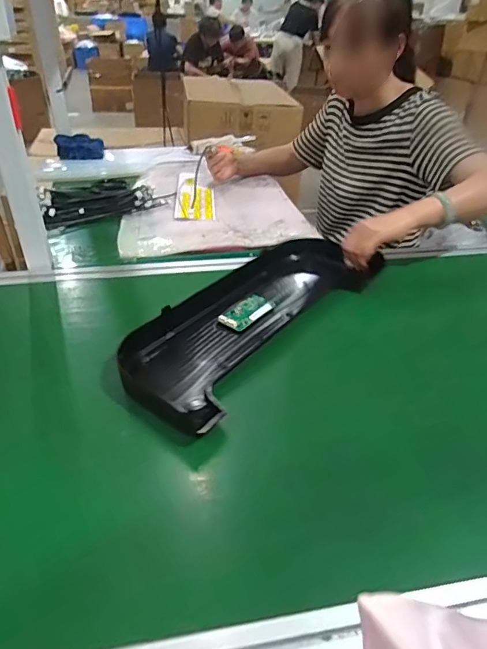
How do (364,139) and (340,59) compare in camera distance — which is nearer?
(340,59)

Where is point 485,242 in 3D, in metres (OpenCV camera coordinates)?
(0.966, -0.326, 1.834)

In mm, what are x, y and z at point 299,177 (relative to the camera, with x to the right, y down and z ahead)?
(251, -655, 2049)

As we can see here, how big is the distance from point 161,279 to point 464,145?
2.294ft

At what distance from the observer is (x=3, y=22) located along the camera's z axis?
0.618m

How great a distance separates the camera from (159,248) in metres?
0.910

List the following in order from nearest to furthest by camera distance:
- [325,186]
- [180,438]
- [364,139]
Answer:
[180,438] < [364,139] < [325,186]

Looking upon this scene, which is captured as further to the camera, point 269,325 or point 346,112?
point 346,112

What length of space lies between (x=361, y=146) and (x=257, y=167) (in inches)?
14.82

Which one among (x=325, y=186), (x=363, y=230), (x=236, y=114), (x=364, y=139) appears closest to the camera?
(x=363, y=230)

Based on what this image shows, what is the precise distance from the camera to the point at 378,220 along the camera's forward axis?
2.592 feet

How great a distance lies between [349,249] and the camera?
825mm

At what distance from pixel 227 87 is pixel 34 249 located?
163.1cm

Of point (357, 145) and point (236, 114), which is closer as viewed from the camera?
point (357, 145)

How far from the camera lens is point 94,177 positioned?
123.5cm

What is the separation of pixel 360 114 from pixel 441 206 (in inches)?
15.52

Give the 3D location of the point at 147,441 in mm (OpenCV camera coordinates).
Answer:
(-116, 142, 557)

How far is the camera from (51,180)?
1.236 m

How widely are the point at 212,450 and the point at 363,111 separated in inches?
34.81

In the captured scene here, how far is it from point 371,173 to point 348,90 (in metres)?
0.198

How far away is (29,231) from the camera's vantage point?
2.647 ft

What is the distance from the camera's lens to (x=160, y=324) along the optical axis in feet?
2.133

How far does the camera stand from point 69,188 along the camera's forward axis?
1.199 m
